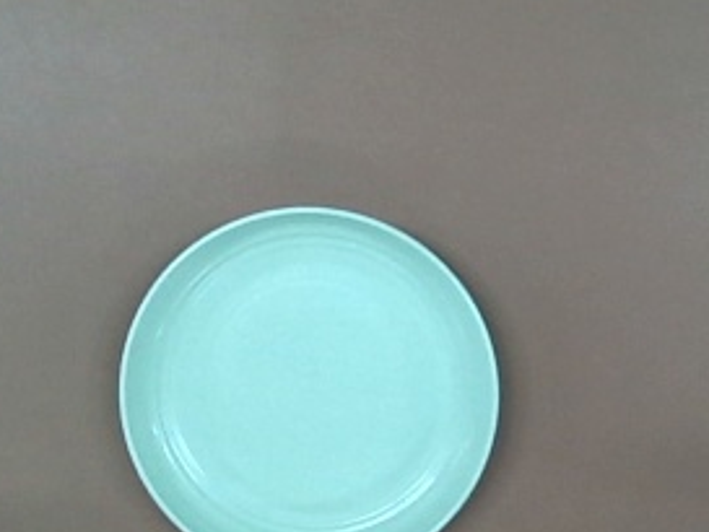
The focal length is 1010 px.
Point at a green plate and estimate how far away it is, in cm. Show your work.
Pixel: (310, 395)
Edges: (120, 394), (499, 394)
Span in the image = 499 - 120 = 379 px
Real span ≈ 19.9 cm
Distance from the camera = focal length * real span / span in the image = 1010 * 19.9 / 379 = 53.0 cm
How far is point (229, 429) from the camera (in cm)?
55.0
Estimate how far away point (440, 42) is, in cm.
53.3
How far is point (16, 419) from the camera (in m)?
0.556
